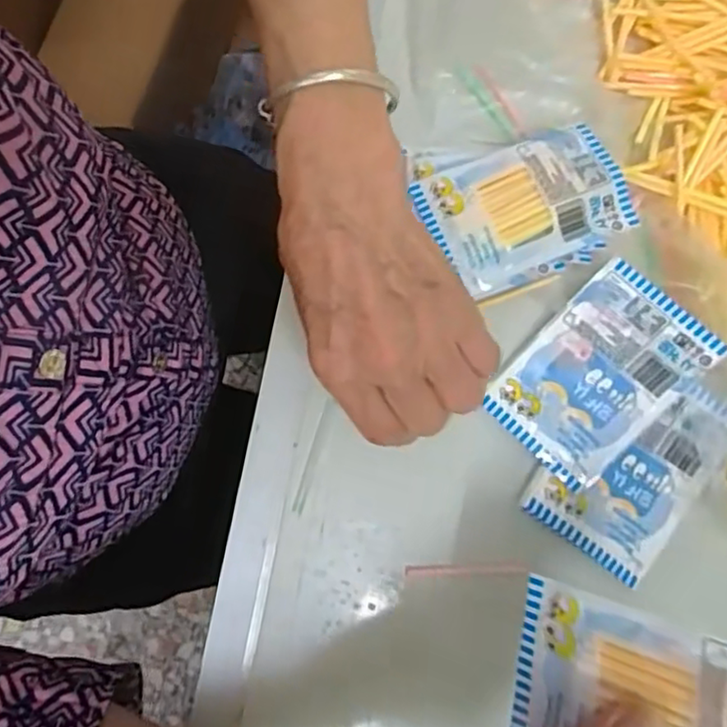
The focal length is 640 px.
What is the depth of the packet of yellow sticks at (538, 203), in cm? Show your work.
Edge pixels: (427, 232), (620, 168)
Real size ≈ 10.8 cm
Size in the image = √((620 - 427)² + (232 - 168)²) = 203 px
Depth = focal length × real size / size in the image = 640 × 10.8 / 203 = 34.0 cm
